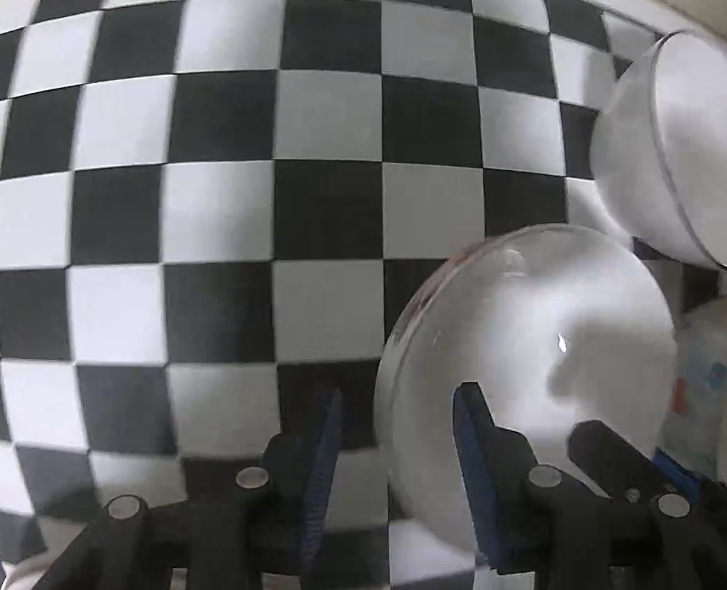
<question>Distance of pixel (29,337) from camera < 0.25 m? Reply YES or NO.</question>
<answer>YES.</answer>
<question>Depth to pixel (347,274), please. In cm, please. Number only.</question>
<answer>17.0</answer>
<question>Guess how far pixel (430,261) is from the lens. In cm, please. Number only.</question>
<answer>17.7</answer>
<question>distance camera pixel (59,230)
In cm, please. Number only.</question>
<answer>14.6</answer>
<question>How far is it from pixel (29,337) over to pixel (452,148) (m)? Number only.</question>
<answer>0.202</answer>
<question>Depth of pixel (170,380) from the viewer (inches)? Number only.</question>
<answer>6.3</answer>
